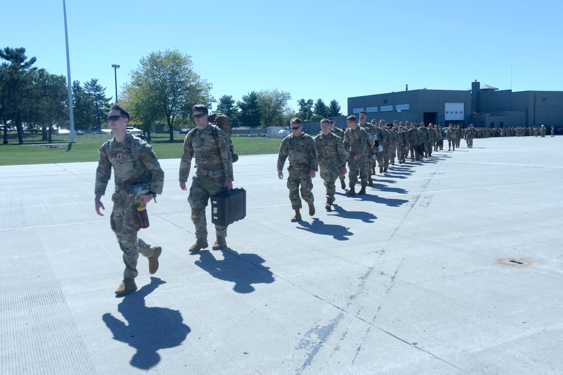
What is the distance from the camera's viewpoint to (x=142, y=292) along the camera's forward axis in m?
5.15

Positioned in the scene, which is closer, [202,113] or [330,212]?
[202,113]

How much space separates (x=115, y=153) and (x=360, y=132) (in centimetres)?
819

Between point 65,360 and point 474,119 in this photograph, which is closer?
point 65,360

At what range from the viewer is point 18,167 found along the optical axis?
76.2 ft

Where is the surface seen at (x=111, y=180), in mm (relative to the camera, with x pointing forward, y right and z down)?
(15117, -5337, -229)

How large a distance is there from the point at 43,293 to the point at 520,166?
18.6 metres

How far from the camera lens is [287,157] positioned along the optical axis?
32.8ft

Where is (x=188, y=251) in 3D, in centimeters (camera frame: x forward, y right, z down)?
(677, -131, 89)

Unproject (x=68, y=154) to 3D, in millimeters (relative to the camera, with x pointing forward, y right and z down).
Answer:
(34188, -15061, -2354)

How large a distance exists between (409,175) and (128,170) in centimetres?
1350

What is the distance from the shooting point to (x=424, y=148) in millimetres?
24984

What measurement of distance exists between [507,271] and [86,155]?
30876mm

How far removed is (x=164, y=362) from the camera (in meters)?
3.62

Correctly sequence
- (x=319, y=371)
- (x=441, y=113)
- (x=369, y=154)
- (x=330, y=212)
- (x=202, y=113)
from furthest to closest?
(x=441, y=113) → (x=369, y=154) → (x=330, y=212) → (x=202, y=113) → (x=319, y=371)

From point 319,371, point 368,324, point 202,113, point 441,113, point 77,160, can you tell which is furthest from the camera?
point 441,113

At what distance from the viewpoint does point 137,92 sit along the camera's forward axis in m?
68.8

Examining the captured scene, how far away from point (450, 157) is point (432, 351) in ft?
81.3

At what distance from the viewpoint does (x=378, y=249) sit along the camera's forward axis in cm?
673

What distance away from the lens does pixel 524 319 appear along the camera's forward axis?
427 cm

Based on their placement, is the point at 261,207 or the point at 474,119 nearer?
the point at 261,207

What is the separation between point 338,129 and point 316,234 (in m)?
8.58

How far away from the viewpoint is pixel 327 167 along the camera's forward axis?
411 inches
